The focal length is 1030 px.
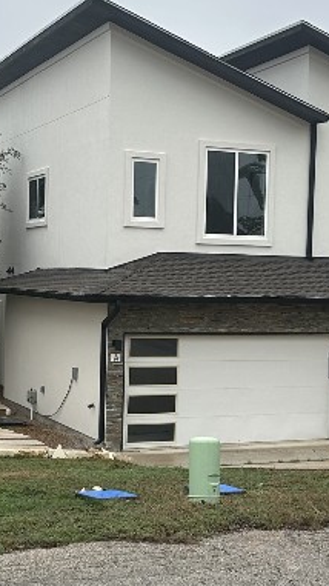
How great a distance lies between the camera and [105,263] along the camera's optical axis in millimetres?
18998

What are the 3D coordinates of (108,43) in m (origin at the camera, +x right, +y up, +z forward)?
(-1.03, 4.55, 18.84)

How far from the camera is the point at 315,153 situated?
2054 cm

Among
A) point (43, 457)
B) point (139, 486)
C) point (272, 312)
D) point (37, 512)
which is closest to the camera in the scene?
point (37, 512)

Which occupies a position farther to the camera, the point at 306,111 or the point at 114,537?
the point at 306,111

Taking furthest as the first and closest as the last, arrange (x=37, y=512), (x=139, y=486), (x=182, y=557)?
(x=139, y=486)
(x=37, y=512)
(x=182, y=557)

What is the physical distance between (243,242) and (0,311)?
808cm

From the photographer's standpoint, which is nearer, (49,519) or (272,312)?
(49,519)

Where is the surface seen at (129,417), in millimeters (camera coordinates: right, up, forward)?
(-609, -2190, 17993)

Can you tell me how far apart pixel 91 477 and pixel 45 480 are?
785 mm

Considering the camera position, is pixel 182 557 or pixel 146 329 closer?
pixel 182 557

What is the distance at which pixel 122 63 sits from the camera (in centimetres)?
1899

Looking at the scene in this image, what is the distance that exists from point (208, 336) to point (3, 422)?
4.78 metres

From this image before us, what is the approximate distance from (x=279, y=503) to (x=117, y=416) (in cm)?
739

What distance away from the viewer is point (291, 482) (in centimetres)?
1283

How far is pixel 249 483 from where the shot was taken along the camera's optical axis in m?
12.6

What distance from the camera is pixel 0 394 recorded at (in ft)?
81.4

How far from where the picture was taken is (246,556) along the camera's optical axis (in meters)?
8.53

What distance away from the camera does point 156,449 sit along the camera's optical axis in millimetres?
18076

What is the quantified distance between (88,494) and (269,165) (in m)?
10.8

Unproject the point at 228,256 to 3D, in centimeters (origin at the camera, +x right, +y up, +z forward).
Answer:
(123, 71, 1986)

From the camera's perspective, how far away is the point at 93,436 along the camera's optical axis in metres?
18.0

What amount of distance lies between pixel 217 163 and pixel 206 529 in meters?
11.4
